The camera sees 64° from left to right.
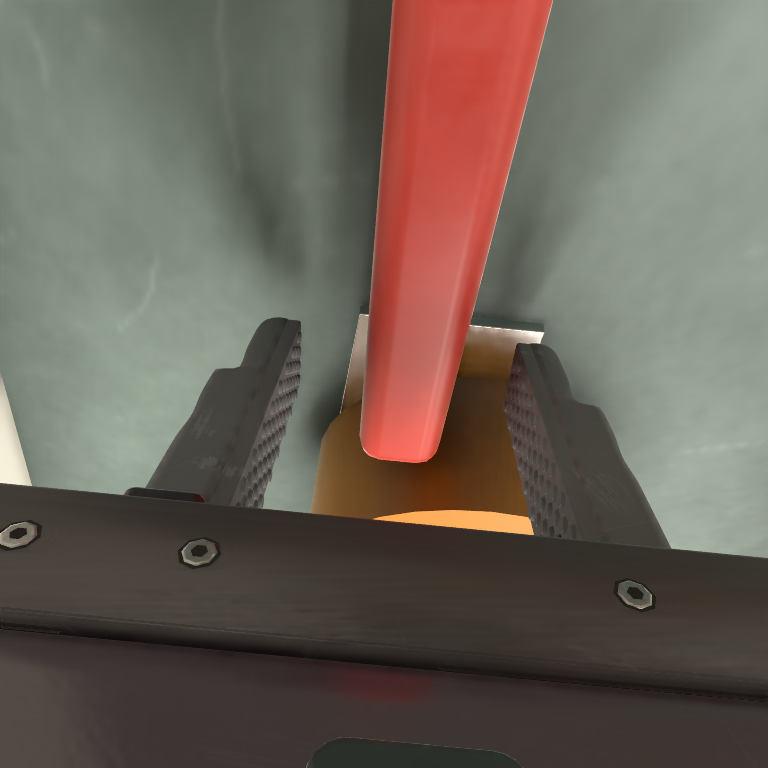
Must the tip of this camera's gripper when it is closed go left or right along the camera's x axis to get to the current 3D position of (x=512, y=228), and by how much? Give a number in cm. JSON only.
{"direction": "right", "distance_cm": 2.8}

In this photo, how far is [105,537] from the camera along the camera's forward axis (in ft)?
0.232

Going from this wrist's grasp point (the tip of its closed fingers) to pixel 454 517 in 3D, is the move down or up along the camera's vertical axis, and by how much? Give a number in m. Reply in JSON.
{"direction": "down", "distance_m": 0.043}

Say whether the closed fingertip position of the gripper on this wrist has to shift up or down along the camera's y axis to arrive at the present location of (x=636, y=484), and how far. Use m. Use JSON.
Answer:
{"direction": "down", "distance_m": 0.024}

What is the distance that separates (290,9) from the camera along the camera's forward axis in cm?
12.3

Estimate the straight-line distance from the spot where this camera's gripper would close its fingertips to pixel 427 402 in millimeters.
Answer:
22

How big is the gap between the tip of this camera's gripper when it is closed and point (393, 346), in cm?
3.4

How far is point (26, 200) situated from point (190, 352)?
2.56 inches

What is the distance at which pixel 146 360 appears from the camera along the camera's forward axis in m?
0.211

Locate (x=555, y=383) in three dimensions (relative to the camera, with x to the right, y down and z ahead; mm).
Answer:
(39, 0, 140)

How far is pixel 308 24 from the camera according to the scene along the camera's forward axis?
12.5cm

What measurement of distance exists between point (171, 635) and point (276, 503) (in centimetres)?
22.7

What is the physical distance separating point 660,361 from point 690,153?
73 mm

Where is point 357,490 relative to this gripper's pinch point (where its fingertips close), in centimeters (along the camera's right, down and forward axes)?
(-1.4, 3.8, 2.1)

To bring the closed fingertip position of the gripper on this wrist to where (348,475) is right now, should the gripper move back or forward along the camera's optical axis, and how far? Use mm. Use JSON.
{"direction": "forward", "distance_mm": 28}

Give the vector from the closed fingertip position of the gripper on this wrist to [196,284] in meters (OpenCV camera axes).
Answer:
(-0.062, -0.024, 0.019)

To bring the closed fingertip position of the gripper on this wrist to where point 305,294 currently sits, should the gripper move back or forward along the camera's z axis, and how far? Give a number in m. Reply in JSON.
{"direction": "forward", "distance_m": 0.019}

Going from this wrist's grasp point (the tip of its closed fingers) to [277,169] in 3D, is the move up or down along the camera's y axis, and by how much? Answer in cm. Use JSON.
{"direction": "up", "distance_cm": 4.8}

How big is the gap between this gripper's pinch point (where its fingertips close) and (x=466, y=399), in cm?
3.6

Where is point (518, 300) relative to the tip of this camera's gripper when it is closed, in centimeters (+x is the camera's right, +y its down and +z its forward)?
(3.4, -1.9, 1.5)
